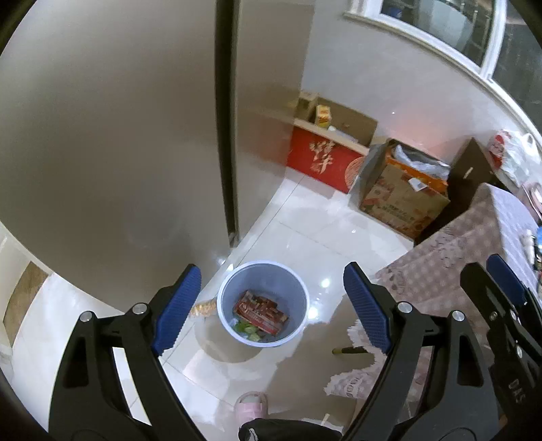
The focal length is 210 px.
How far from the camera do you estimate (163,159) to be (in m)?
0.303

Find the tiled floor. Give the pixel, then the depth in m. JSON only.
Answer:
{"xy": [305, 231], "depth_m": 0.977}

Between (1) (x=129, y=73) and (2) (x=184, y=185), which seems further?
(2) (x=184, y=185)

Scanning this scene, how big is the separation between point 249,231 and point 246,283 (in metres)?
0.327

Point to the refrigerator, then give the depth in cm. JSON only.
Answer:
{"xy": [118, 136], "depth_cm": 20.2}

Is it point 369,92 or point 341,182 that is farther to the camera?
point 341,182

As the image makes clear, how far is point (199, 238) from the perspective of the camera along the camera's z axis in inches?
21.87

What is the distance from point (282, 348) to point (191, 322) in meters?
0.357

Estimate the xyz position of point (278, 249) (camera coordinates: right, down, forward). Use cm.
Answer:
(3.4, 12.5, 91.2)

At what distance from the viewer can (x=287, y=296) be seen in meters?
0.657

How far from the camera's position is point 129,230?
1.005 ft

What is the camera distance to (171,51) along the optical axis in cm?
18.8

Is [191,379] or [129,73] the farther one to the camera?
[191,379]

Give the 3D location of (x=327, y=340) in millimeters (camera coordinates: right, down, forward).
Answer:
(217, 468, 698)

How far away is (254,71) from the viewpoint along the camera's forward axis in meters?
0.377

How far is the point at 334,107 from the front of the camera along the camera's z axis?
1.011 m

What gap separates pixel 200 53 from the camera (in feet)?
0.758

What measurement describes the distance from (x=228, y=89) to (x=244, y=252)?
65.9cm

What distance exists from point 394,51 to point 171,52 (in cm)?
100.9
